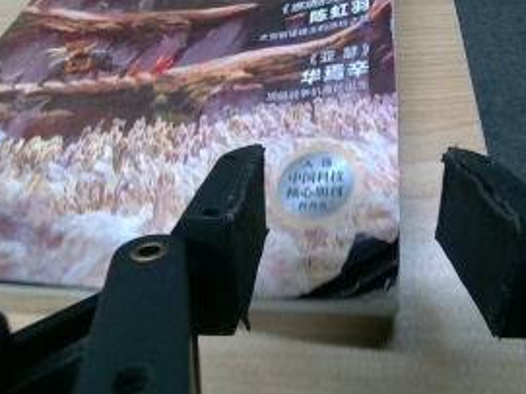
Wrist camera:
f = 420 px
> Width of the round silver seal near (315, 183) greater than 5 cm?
No.
